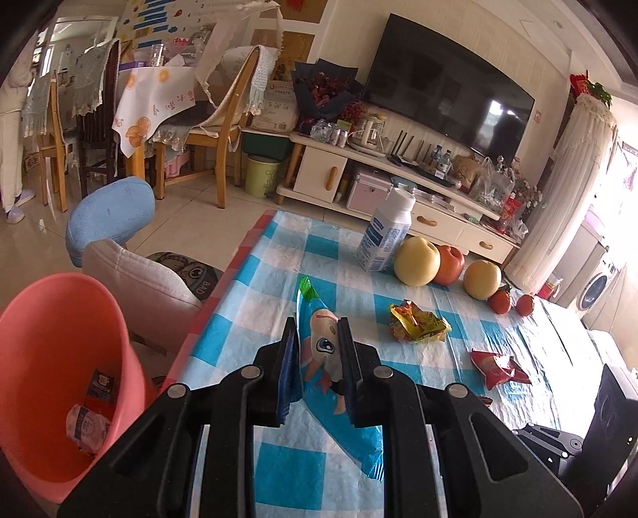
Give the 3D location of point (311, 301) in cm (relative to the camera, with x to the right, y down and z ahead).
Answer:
(-0.5, 2.0, 12.9)

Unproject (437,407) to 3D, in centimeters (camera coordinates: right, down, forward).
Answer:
(3.8, 4.7, 6.4)

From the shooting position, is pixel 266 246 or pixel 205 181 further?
pixel 205 181

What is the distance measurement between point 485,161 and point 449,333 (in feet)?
4.91

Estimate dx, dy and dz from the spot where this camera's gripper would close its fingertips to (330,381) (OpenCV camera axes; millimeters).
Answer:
(4, 15, -35)

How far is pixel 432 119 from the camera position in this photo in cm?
128.1

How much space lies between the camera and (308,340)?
10.9cm

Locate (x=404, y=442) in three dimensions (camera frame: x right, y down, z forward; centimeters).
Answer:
(2.1, 4.4, 4.6)

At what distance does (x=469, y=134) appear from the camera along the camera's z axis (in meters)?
1.28

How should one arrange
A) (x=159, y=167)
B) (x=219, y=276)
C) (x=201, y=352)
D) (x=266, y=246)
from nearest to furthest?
1. (x=201, y=352)
2. (x=266, y=246)
3. (x=219, y=276)
4. (x=159, y=167)

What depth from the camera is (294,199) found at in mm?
1537

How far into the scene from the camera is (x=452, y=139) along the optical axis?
1342 millimetres

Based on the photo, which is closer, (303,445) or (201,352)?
(303,445)

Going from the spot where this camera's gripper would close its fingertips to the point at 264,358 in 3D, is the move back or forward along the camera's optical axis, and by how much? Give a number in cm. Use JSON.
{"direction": "back", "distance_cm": 4.1}

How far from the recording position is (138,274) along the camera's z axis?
238 mm

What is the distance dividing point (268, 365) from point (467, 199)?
5.354 ft

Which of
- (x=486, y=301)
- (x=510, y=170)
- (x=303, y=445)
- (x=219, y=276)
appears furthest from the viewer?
(x=510, y=170)

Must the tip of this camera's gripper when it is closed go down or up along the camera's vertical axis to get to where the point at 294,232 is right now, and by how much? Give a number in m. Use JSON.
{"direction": "up", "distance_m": 0.088}

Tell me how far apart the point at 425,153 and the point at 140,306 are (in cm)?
174.8

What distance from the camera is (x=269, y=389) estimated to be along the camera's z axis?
72mm

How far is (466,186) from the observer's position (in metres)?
1.43

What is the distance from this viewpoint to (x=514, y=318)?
0.41 m

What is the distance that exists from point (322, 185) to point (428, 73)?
3.401 ft

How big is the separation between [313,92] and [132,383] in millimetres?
1397

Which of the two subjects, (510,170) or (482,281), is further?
(510,170)

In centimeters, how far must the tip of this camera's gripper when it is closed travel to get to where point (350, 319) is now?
17.4

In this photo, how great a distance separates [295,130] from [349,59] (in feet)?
2.00
